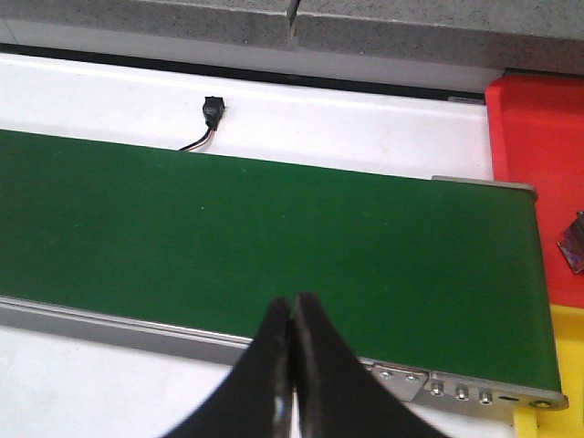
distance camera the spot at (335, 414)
2.5 in
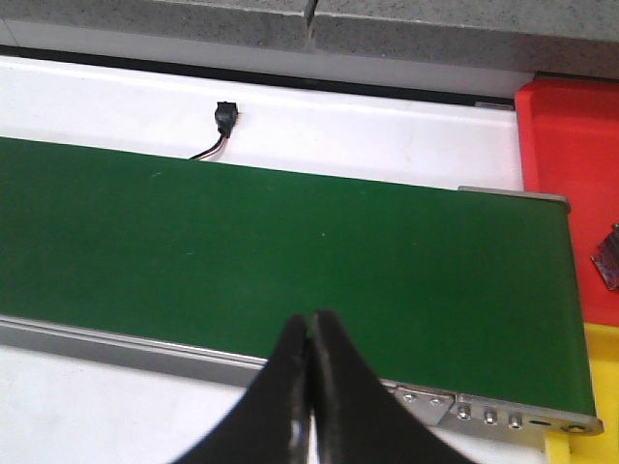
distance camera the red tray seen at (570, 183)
17.3 in
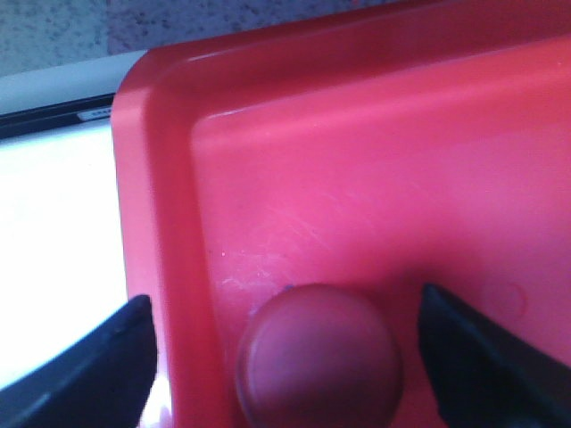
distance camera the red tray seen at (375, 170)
7.5 in
